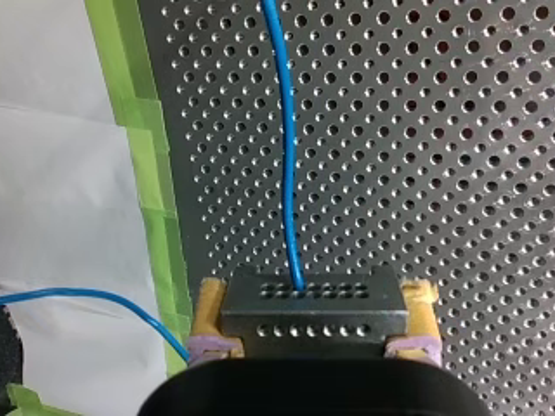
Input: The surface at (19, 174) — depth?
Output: About 57.3 cm
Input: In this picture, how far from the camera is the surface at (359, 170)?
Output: About 41.6 cm
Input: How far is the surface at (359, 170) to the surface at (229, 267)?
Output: About 17.3 cm
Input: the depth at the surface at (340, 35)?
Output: About 37.7 cm
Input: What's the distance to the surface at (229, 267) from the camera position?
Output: About 51.3 cm
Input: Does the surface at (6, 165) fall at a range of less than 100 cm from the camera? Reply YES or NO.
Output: YES
